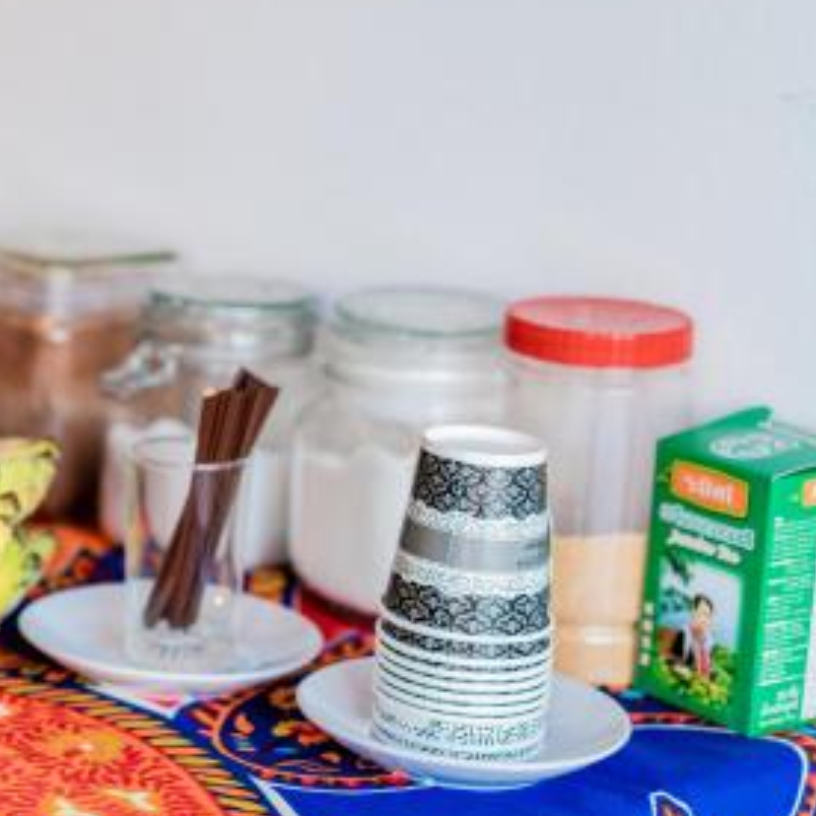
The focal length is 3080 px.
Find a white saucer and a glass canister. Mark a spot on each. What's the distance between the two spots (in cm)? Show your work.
White saucer: at (560, 755), depth ≈ 138.6 cm
Glass canister: at (598, 456), depth ≈ 155.8 cm
Gap in the image plane ≈ 13.7 cm
Depth gap = 155.8 − 138.6 = 17.2 cm
Total distance = √(gap in the image plane² + depth gap²) = √(13.7² + 17.2²) = 22.0 cm
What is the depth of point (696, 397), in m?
1.608
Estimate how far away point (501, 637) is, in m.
1.367
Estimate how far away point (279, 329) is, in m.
1.714
